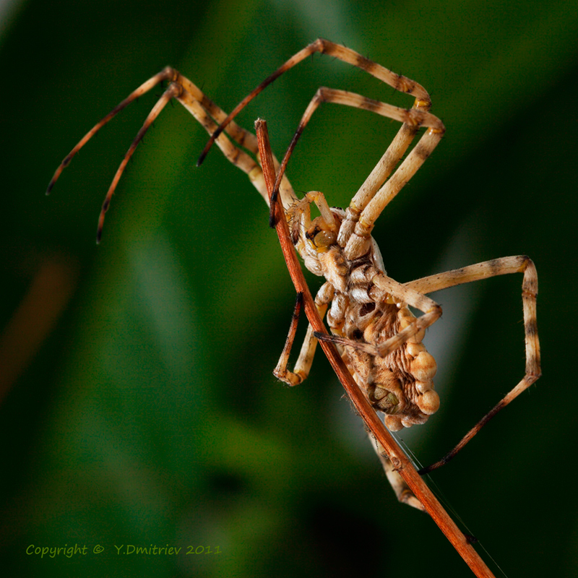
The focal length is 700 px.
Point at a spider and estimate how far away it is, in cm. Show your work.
Pixel: (354, 248)
Edge pixels: (170, 67), (480, 425)
Size in pixels = √((480 - 170)² + (425 - 67)²) = 474 px
Real size ≈ 4.0 cm
Depth = focal length · real size / size in pixels = 700 · 4.0 / 474 = 5.9 cm
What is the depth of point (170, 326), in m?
0.078
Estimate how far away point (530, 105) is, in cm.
7.1
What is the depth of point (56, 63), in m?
0.075
